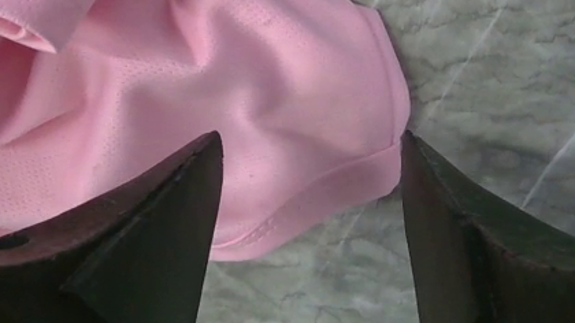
| the pink fabric @ x=48, y=91 horizontal side vs hand | Left. |
| estimated depth of the pink fabric @ x=48, y=91 | 153 mm. |
